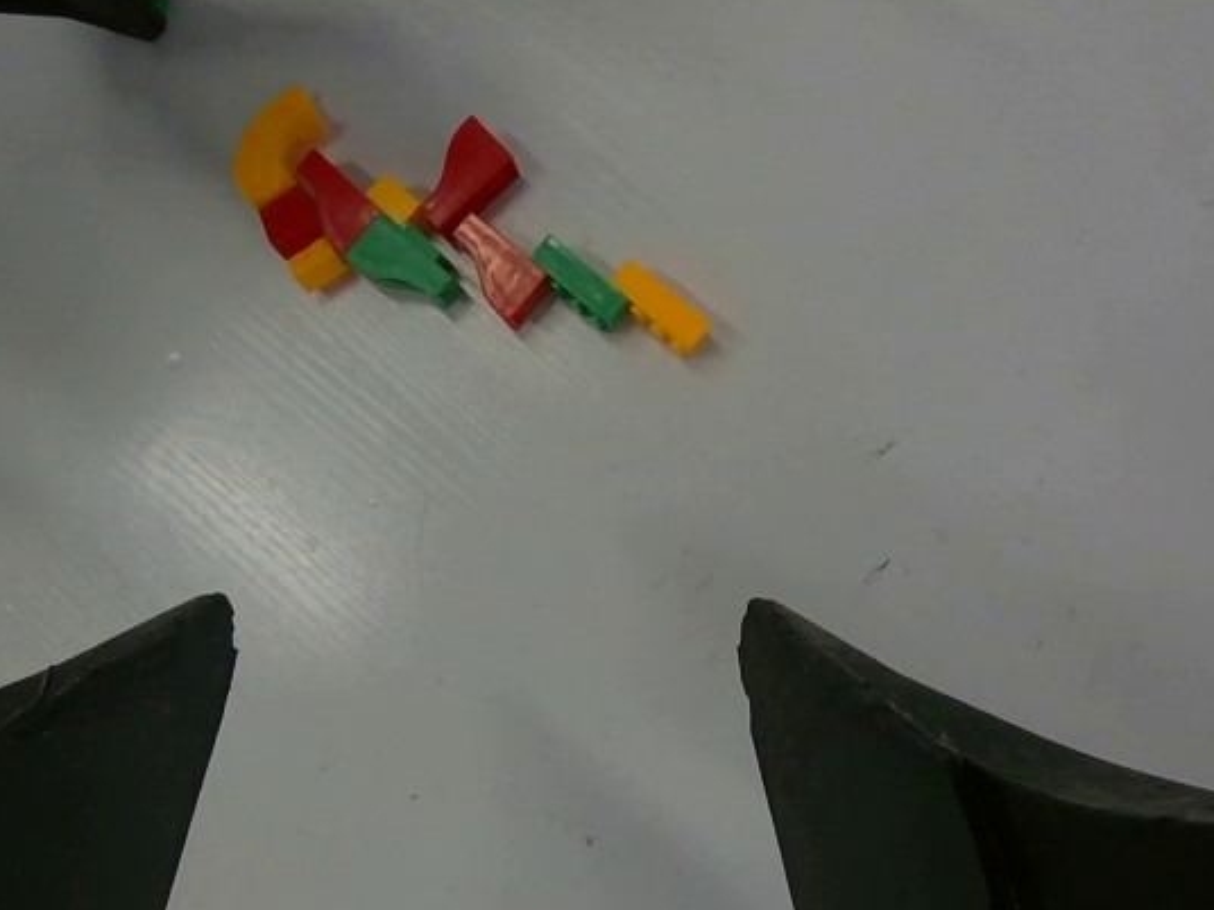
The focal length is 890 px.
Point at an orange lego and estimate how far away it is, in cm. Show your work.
Location: (660, 308)
Opposite edges: (615, 274), (702, 343)
Size in the image = √((702 − 615)² + (343 − 274)²) = 111 px
Actual size ≈ 3.3 cm
Depth = focal length × actual size ÷ size in the image = 890 × 3.3 ÷ 111 = 26.5 cm
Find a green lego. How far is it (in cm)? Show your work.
Location: (578, 286)
Opposite edges: (536, 249), (621, 320)
Size in the image = √((621 − 536)² + (320 − 249)²) = 111 px
Actual size ≈ 3.4 cm
Depth = focal length × actual size ÷ size in the image = 890 × 3.4 ÷ 111 = 27.3 cm
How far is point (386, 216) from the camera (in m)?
0.277
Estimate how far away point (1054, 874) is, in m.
0.062
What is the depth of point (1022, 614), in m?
0.258
